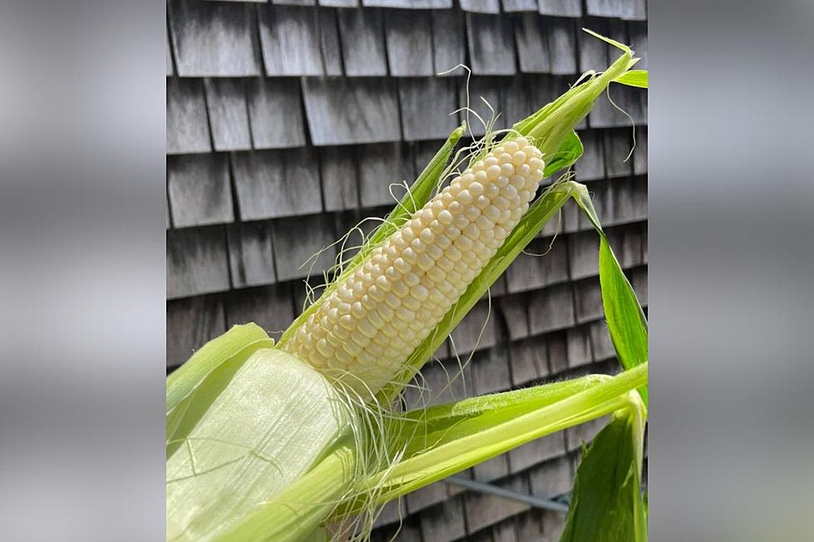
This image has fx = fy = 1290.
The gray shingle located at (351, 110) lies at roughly 1.94 meters from the camera.
